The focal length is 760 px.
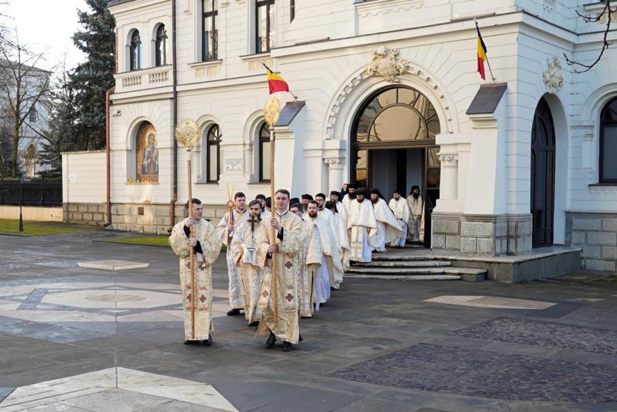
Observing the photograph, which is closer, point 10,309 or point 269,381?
point 269,381

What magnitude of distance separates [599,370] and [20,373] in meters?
6.12

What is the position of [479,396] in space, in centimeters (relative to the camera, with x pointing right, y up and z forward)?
(162, -180, 718)

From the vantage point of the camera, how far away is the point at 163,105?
2709cm

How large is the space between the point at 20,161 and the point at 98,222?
85.2ft

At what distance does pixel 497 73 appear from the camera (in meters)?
16.8

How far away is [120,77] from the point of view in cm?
2869

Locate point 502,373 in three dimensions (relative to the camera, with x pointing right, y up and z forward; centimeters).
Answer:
(207, -178, 809)

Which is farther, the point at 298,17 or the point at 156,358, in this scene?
the point at 298,17

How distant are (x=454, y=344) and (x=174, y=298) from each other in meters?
5.44

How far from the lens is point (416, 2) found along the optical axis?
59.5 feet

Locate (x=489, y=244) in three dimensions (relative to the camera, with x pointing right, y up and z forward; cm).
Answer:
(394, -83, 1648)

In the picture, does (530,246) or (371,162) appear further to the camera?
(371,162)

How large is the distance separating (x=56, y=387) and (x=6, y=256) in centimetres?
1427

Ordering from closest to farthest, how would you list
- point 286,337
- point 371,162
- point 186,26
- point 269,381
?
point 269,381
point 286,337
point 371,162
point 186,26

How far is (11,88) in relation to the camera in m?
54.1

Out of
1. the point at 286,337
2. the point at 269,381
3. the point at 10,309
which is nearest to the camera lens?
the point at 269,381

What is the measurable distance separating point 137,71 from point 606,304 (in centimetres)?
1972

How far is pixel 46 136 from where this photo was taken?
4503 cm

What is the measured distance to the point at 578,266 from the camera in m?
18.8

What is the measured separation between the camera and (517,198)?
16.8 m

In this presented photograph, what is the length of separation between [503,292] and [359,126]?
6.95 m

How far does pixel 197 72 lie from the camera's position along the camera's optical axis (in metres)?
26.0
